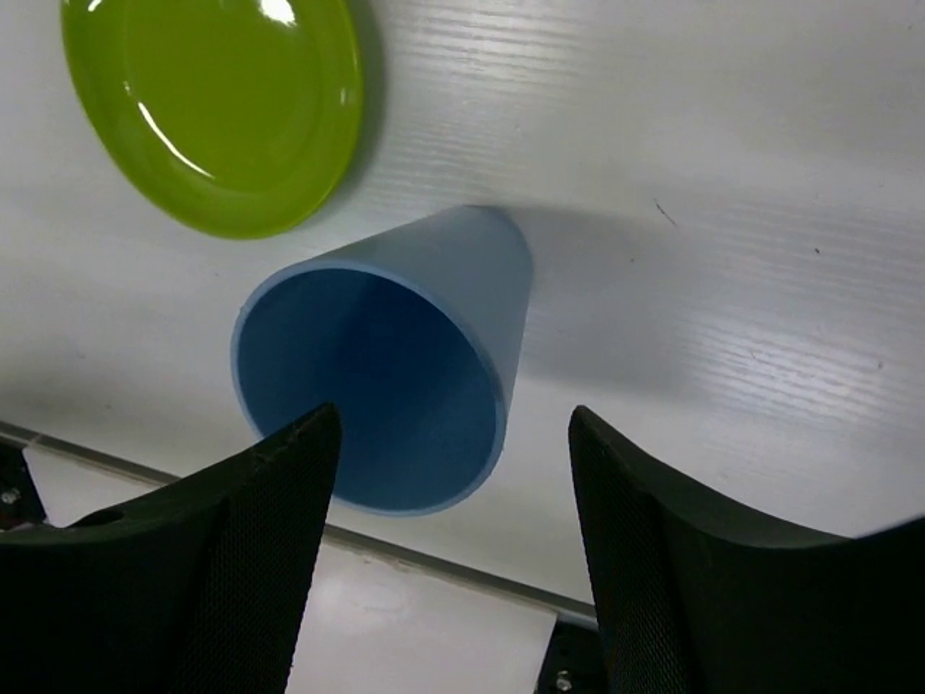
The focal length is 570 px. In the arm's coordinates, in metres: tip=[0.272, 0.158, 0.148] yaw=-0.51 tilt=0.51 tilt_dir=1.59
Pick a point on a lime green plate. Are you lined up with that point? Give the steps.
Lime green plate: pixel (223, 104)
Going straight down, the gripper lands at: (522, 301)
Offset right in the image ≈ -0.153 m
Offset up in the image ≈ 0.070 m
Image right, in the arm's axes = (cos(yaw), sin(yaw)) = (cos(-0.51), sin(-0.51)) = (0.873, -0.488)
Image up, in the arm's axes = (-sin(yaw), cos(yaw)) = (0.488, 0.873)
Move = offset right * image right + offset up * image up = -0.153 * (0.873, -0.488) + 0.070 * (0.488, 0.873) = (-0.099, 0.136) m
Target = tip + move = (0.272, 0.158) + (-0.099, 0.136) = (0.173, 0.294) m
Distance to move = sqrt((-0.099)^2 + 0.136^2) = 0.168 m
Lined up (within 0.02 m)? 0.168 >= 0.02, so no
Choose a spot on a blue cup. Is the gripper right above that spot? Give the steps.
Blue cup: pixel (396, 326)
Going straight down, the gripper lands at: (522, 301)
Offset right in the image ≈ -0.056 m
Offset up in the image ≈ -0.019 m
Image right, in the arm's axes = (cos(yaw), sin(yaw)) = (cos(-0.51), sin(-0.51)) = (0.873, -0.488)
Image up, in the arm's axes = (-sin(yaw), cos(yaw)) = (0.488, 0.873)
Move = offset right * image right + offset up * image up = -0.056 * (0.873, -0.488) + (-0.019) * (0.488, 0.873) = (-0.058, 0.011) m
Target = tip + move = (0.272, 0.158) + (-0.058, 0.011) = (0.214, 0.169) m
Distance to move = sqrt((-0.058)^2 + 0.011^2) = 0.059 m
Lined up (within 0.02 m)? 0.059 >= 0.02, so no
